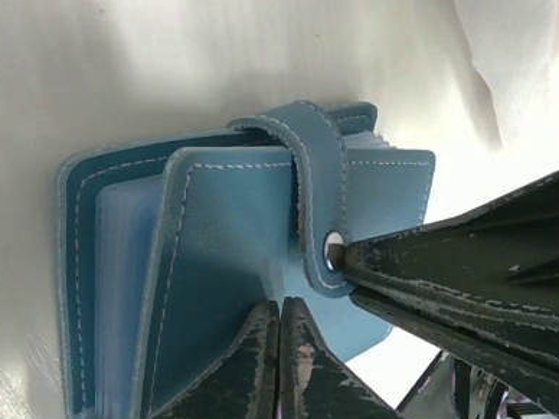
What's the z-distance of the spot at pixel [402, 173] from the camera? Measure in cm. About 17.2 cm.
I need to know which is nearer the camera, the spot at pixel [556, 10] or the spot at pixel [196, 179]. The spot at pixel [196, 179].
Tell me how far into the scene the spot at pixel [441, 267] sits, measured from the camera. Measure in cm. About 13.9 cm.
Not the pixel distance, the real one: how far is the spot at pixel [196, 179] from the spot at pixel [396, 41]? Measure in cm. About 10.4 cm.
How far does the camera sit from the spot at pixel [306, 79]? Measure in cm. About 16.6 cm.
